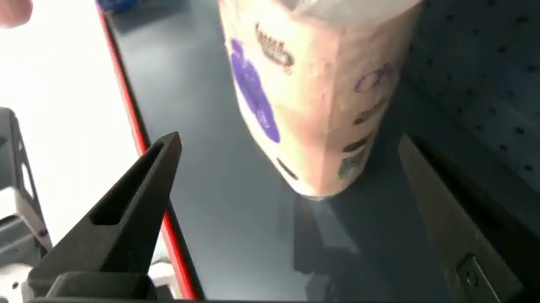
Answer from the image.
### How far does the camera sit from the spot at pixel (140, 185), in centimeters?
It's roughly 9.6 centimeters from the lens.

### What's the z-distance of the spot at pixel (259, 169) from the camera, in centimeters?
I'd estimate 29.4 centimeters.

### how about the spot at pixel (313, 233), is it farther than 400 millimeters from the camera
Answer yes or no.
No

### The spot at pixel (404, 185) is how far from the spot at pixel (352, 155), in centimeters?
8.8 centimeters or so.

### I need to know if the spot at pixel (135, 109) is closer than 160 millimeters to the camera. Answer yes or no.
No

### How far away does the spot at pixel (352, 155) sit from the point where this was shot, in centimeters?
Its depth is about 20.6 centimeters.

